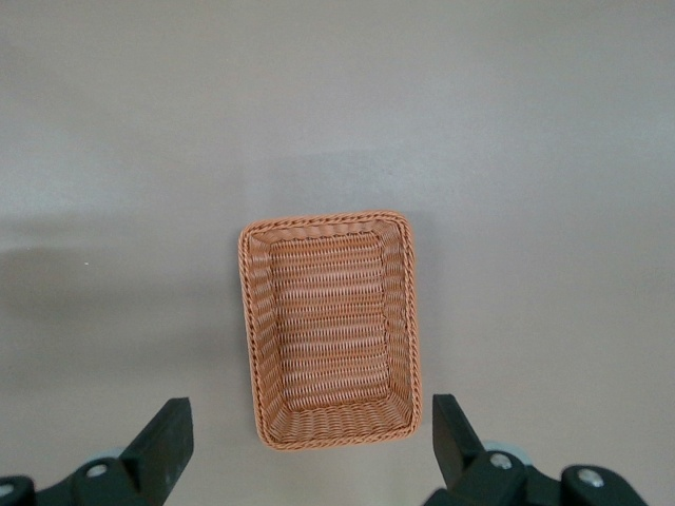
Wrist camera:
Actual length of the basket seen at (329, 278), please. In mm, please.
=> That's around 336 millimetres.
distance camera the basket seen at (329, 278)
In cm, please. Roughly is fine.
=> Roughly 63 centimetres.
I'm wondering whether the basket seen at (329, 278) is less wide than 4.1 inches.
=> No
